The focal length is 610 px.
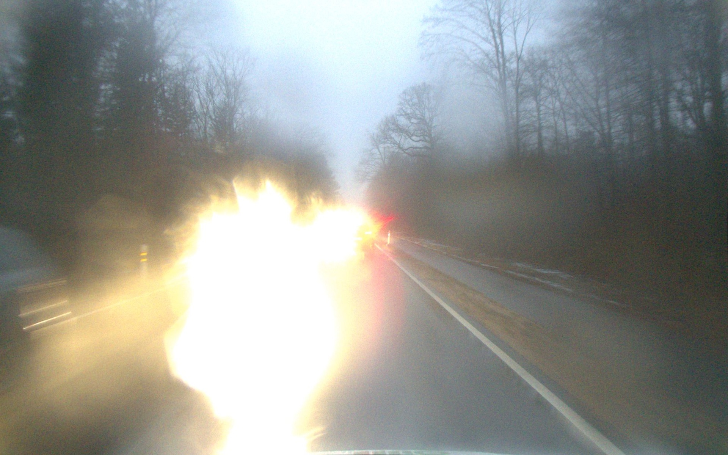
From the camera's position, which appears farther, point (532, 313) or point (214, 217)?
point (214, 217)

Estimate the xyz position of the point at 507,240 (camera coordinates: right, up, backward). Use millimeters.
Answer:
(8017, -913, -35594)

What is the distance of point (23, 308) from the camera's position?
5.03m

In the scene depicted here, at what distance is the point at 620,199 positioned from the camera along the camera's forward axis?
24.3m

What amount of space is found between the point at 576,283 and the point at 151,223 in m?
26.7

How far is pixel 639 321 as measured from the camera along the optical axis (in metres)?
11.4

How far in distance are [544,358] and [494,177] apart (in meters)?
32.3

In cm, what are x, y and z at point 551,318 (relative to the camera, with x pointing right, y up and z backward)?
(328, -163, -1105)

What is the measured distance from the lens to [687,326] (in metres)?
10.2

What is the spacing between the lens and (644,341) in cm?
876

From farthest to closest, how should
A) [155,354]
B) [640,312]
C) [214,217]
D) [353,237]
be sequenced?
[214,217] > [353,237] > [640,312] > [155,354]

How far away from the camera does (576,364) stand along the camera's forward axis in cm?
737

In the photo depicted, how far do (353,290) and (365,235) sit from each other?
97.9 inches

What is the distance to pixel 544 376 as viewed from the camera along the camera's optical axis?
256 inches

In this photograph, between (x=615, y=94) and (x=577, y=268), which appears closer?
(x=615, y=94)

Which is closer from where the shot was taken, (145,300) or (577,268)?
(145,300)

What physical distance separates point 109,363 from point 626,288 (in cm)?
1413

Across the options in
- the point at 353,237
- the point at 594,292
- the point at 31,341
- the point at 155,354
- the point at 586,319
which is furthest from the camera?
the point at 353,237

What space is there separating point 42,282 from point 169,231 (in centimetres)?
3297

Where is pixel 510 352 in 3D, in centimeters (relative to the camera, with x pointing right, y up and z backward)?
(170, -148, -737)

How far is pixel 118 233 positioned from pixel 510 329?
23.8 m

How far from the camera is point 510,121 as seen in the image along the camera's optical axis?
39.9 meters

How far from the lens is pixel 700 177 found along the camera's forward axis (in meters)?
18.1
